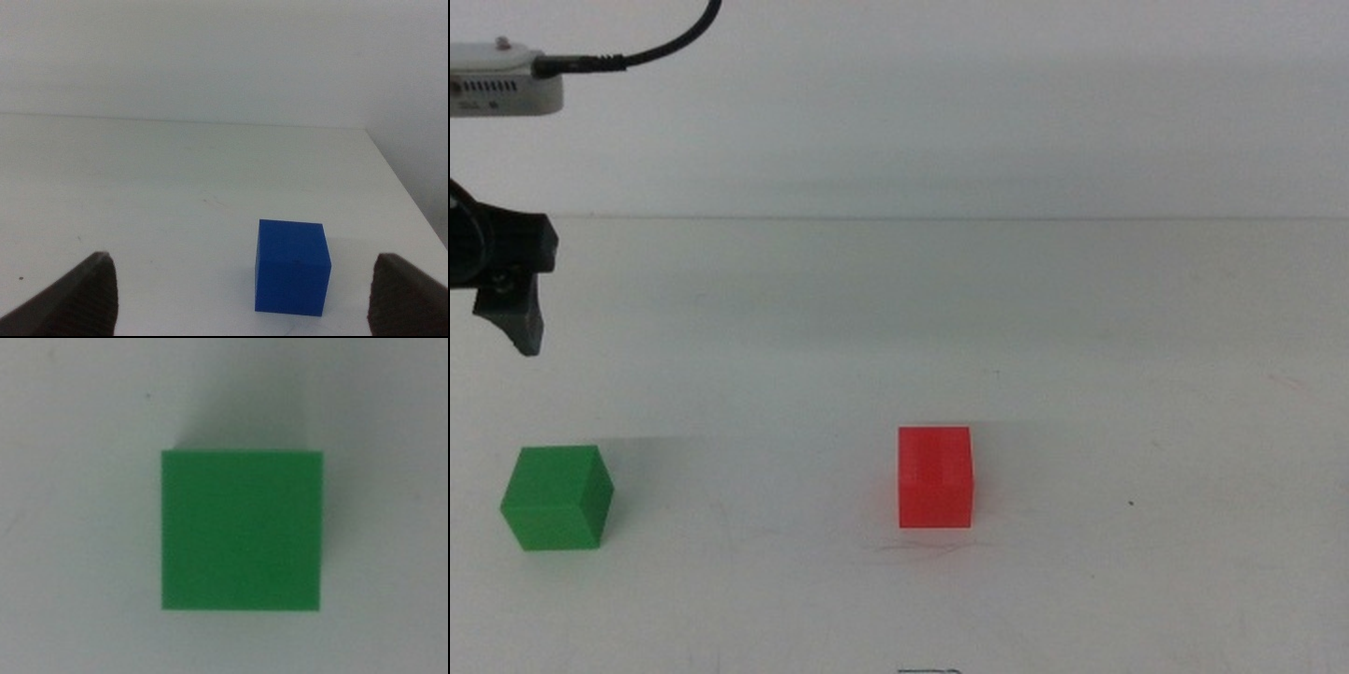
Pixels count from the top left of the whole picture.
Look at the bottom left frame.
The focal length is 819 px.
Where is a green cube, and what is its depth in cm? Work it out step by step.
Position in the image: (243, 529)
Edges: (241, 449), (241, 611)
Size in pixels = 611 - 449 = 162 px
Real size ≈ 4.8 cm
Depth = focal length * real size / size in pixels = 819 * 4.8 / 162 = 24.3 cm
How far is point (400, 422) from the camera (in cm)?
29.4
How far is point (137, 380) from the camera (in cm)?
29.3
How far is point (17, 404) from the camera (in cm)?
29.4
